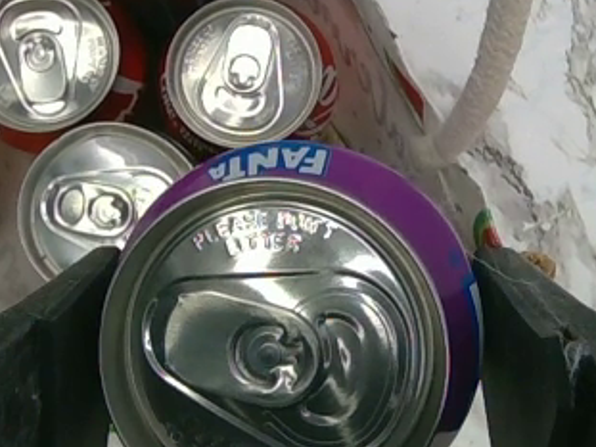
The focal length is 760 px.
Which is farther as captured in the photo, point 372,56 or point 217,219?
point 372,56

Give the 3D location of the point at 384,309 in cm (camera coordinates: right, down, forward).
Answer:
(1.3, 1.3, 11.4)

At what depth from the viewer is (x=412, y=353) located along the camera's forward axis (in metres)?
0.114

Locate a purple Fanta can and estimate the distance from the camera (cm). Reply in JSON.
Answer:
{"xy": [288, 336], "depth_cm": 11.3}

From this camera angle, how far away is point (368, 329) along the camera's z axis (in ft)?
0.373

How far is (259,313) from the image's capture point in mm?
113

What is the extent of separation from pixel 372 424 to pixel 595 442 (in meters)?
0.040

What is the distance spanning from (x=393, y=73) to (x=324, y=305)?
0.468ft

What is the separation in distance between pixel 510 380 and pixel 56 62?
199mm

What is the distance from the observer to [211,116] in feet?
0.844

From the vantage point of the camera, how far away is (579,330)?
97mm

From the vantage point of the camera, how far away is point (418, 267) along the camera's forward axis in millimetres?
115

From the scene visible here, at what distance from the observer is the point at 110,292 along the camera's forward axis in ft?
0.390

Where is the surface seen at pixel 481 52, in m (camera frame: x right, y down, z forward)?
(0.044, -0.041, 0.176)

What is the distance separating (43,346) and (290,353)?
3.4cm

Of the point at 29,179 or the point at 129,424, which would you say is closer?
the point at 129,424

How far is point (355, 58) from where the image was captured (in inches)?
10.47
